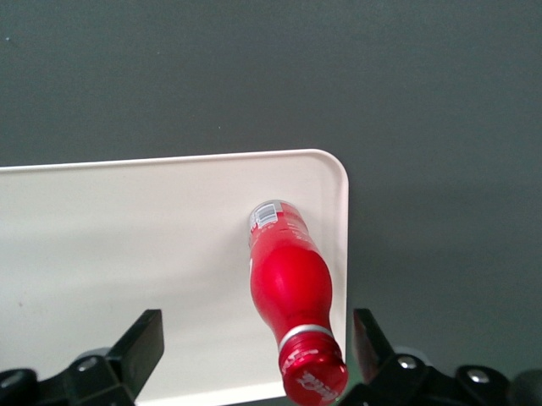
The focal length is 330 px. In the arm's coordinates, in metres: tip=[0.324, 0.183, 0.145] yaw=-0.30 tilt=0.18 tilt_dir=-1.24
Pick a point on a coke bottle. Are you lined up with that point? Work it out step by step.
Coke bottle: at (291, 293)
Where the gripper would land: (251, 274)
Error right in the image ~ 0.020 m
Error up in the image ~ 0.003 m
Image right, in the arm's axes = (cos(yaw), sin(yaw)) = (cos(-0.30), sin(-0.30)) = (0.955, -0.296)
Image up, in the arm's axes = (-sin(yaw), cos(yaw)) = (0.296, 0.955)
Move = error right * image right + error up * image up = 0.020 * (0.955, -0.296) + 0.003 * (0.296, 0.955) = (0.020, -0.003) m
Goal = tip + move = (0.324, 0.183) + (0.020, -0.003) = (0.344, 0.180) m
Length of the move = sqrt(0.020**2 + (-0.003)**2) = 0.02022 m
Lined up (within 0.02 m)? 0.02022 >= 0.02, so no
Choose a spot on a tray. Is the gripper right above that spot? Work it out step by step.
Tray: at (127, 255)
Where the gripper would land: (251, 274)
Error right in the image ~ -0.109 m
Error up in the image ~ -0.030 m (measured in the arm's xy plane; from this camera angle, the point appears above the landing spot)
Image right, in the arm's axes = (cos(yaw), sin(yaw)) = (cos(-0.30), sin(-0.30)) = (0.955, -0.296)
Image up, in the arm's axes = (-sin(yaw), cos(yaw)) = (0.296, 0.955)
Move = error right * image right + error up * image up = -0.109 * (0.955, -0.296) + (-0.030) * (0.296, 0.955) = (-0.113, 0.004) m
Goal = tip + move = (0.324, 0.183) + (-0.113, 0.004) = (0.211, 0.187) m
Length of the move = sqrt((-0.113)**2 + 0.004**2) = 0.113 m
Lined up (within 0.02 m)? 0.113 >= 0.02, so no
